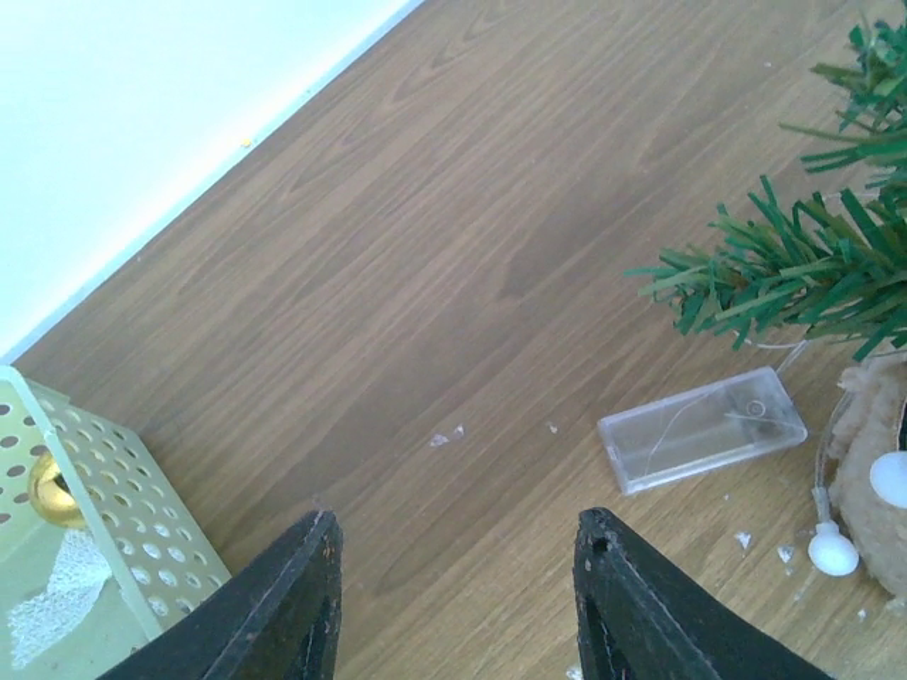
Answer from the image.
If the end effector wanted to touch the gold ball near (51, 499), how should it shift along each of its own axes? Left by 7.7 inches / down by 4.4 inches / forward by 5.5 inches
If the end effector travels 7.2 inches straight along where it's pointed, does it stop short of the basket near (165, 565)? Nope
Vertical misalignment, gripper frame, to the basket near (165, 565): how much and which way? Down by 4.2 inches
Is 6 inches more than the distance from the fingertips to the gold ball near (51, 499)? Nope
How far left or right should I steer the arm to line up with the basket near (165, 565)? Left by 4.7 inches
